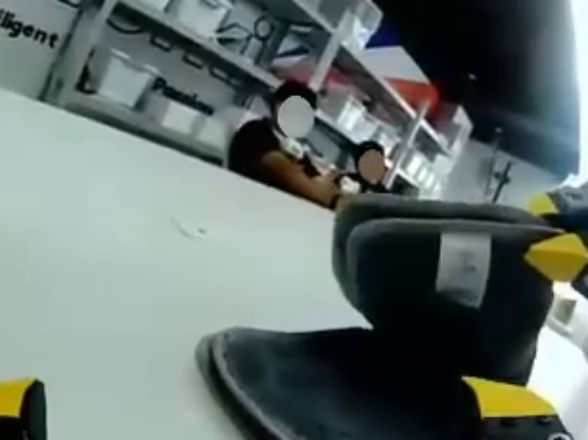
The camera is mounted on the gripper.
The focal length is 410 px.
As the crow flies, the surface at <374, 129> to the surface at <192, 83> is 1.7 m.
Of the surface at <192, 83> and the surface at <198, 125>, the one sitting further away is the surface at <192, 83>.
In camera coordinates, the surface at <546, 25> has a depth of 2.6 m.
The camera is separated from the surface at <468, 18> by 3.1 m.
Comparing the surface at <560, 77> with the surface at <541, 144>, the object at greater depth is the surface at <541, 144>.
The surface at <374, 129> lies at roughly 3.6 m from the camera.
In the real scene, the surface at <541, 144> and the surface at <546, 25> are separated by 2.8 m, point to point.
